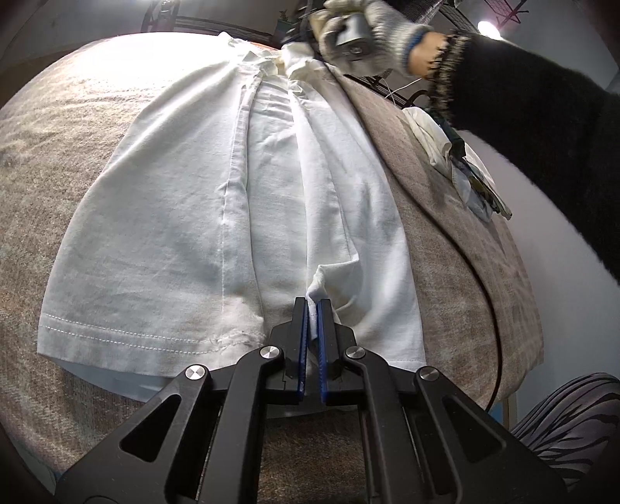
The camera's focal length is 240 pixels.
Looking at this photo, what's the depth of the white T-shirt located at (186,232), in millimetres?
116 millimetres
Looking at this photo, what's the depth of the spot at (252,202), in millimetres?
148 millimetres
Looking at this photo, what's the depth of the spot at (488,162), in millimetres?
1049 millimetres
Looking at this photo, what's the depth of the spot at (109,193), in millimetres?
101 millimetres
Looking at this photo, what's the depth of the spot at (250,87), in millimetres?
223 millimetres
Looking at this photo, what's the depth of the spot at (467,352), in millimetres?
171 millimetres
